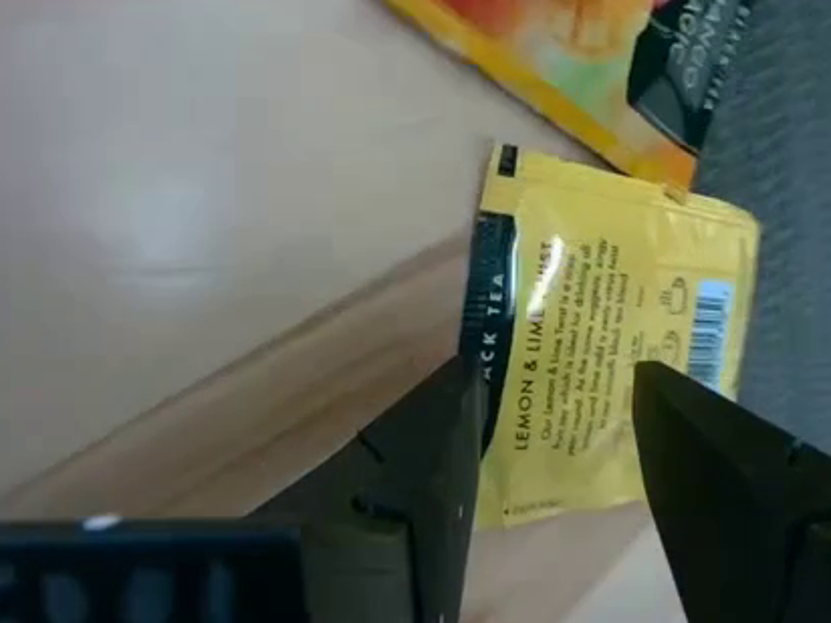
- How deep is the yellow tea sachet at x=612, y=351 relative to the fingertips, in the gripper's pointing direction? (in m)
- 0.014 m
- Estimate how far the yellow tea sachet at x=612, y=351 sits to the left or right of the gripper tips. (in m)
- right by 0.011 m
